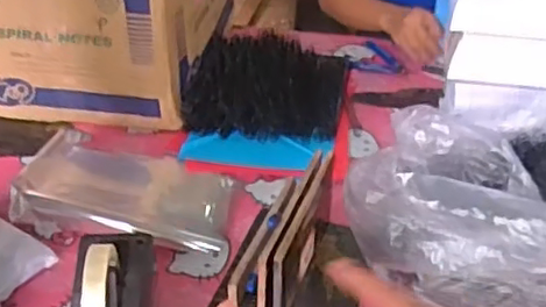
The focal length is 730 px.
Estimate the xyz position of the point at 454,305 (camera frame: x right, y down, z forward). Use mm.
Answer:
(187, 157, 748)

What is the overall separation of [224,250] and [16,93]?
1.491 feet

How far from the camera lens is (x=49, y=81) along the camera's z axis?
1.088m

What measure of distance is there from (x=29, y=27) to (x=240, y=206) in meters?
0.403

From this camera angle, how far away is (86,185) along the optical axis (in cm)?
104.5

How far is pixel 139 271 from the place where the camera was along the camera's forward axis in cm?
73.3

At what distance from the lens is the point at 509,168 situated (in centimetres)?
71.9

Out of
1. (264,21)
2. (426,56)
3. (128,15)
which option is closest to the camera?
(128,15)

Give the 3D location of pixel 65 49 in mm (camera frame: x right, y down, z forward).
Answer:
(-301, -151, 1052)

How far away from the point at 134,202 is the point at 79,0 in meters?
0.302

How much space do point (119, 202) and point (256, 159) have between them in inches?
8.41

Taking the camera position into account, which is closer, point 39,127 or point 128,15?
point 128,15

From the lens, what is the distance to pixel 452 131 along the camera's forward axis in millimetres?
733

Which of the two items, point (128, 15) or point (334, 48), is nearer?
point (128, 15)

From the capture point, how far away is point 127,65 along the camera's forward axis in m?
1.036

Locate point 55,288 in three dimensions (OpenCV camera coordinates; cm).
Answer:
(-24.8, 15.5, 82.4)

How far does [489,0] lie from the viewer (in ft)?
2.730

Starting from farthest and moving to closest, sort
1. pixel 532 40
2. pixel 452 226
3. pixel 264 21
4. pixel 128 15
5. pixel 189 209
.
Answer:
pixel 264 21, pixel 189 209, pixel 128 15, pixel 532 40, pixel 452 226

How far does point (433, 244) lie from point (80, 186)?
0.543m

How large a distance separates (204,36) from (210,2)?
0.246ft

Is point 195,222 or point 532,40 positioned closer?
point 532,40

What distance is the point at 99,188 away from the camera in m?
1.064

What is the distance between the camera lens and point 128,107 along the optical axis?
1085 millimetres
